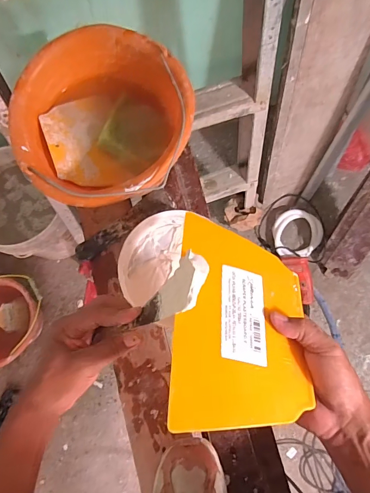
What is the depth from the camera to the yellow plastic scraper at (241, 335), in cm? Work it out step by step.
Edge pixels: (193, 212), (193, 432)
Actual size across the line of sight ≈ 22.2 cm
Apparent size = 432 - 212 = 220 px
Focal length ≈ 350 px
Depth = focal length · actual size / apparent size = 350 · 22.2 / 220 = 35.3 cm
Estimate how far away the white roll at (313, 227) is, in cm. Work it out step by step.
Edge pixels: (272, 232), (323, 232)
Actual size across the line of sight ≈ 19.0 cm
Apparent size = 323 - 272 = 51 px
Depth = focal length · actual size / apparent size = 350 · 19.0 / 51 = 130.4 cm
